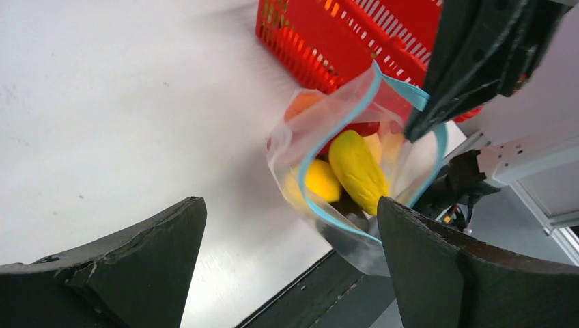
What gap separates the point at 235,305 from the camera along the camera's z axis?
0.42 m

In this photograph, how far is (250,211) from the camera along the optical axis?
489 mm

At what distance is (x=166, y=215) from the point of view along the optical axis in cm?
11.5

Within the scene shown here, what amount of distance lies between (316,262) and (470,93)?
0.35 metres

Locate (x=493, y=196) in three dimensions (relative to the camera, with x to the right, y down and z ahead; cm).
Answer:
(48.2, 7.3, 70.9)

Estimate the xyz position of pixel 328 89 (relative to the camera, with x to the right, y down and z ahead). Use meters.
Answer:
(0.068, -0.151, 0.582)

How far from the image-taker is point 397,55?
1.362 feet

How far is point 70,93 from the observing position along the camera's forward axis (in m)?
0.47

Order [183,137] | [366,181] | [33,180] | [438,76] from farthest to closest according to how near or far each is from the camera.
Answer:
[183,137] → [33,180] → [366,181] → [438,76]

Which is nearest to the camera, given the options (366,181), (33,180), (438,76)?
(438,76)

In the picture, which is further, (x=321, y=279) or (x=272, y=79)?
(x=272, y=79)

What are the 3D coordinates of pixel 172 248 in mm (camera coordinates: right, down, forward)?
(-46, 31, 111)

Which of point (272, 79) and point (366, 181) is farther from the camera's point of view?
point (272, 79)

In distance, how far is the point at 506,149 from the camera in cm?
46.9

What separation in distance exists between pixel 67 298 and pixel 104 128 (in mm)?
481

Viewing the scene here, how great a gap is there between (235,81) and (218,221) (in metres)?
0.28

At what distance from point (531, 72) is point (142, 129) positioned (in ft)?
1.64

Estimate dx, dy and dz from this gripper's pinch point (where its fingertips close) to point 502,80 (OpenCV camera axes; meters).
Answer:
(0.164, -0.085, 0.079)

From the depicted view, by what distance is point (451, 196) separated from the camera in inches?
22.59

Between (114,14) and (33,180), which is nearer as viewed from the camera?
(33,180)

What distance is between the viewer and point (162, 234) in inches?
4.03

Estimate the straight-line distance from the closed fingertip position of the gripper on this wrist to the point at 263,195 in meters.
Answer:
0.36

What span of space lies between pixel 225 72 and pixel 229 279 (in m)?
0.39

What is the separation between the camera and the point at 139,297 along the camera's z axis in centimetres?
8.8

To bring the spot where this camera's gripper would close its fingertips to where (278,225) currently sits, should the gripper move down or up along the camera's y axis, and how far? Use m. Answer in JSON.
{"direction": "down", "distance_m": 0.081}

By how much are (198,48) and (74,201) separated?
0.35 metres

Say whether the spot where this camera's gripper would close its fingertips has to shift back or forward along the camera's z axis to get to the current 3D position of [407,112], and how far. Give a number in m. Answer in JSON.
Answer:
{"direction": "forward", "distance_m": 0.105}
